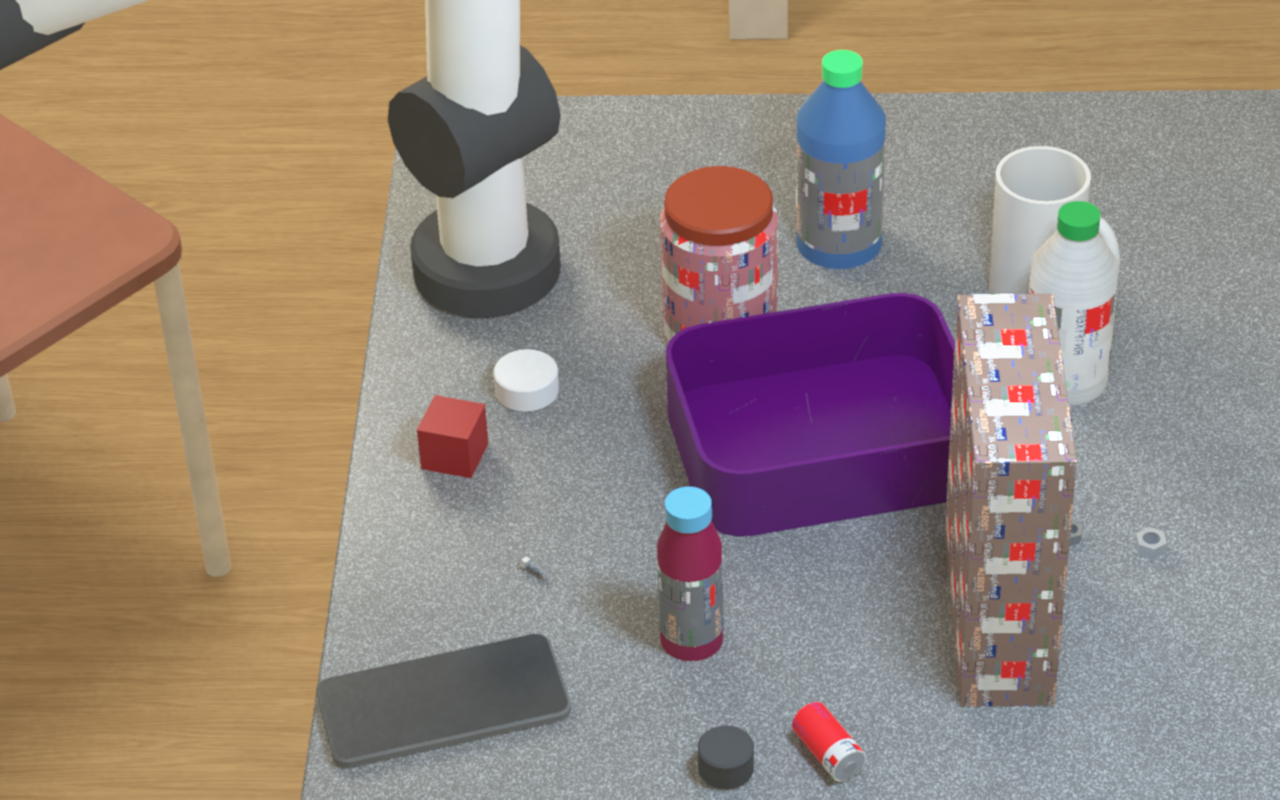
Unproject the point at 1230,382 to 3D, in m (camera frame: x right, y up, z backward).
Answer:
(0.437, 0.013, -2.205)

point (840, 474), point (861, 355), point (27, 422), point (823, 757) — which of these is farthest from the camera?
point (27, 422)

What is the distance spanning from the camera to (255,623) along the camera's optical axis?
3.194 metres

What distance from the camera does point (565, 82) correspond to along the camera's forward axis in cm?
390.9

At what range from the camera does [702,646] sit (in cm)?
200.4

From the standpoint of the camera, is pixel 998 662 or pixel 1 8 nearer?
pixel 998 662

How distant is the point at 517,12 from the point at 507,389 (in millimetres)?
276

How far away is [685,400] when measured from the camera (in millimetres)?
2117

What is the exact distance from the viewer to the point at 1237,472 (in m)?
2.133

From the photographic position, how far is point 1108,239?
2195 millimetres

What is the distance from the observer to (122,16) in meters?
4.054

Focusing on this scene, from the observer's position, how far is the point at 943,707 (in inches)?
77.74

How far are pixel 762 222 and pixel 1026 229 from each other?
20.3 cm

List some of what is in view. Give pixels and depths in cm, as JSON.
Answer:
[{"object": "battery", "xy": [829, 741], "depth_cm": 192.3}, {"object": "cylinder", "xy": [725, 757], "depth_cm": 191.7}]

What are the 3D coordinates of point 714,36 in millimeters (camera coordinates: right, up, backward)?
(99, 485, -3976)

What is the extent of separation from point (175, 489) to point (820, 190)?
1.295 metres

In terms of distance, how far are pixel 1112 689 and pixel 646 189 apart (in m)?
0.632

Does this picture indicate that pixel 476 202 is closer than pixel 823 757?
No
